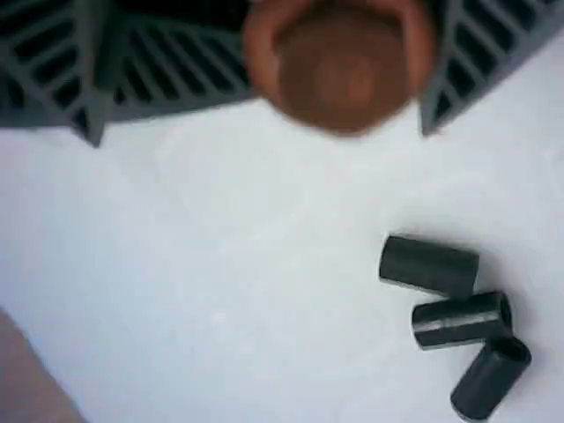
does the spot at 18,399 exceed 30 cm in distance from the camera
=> No
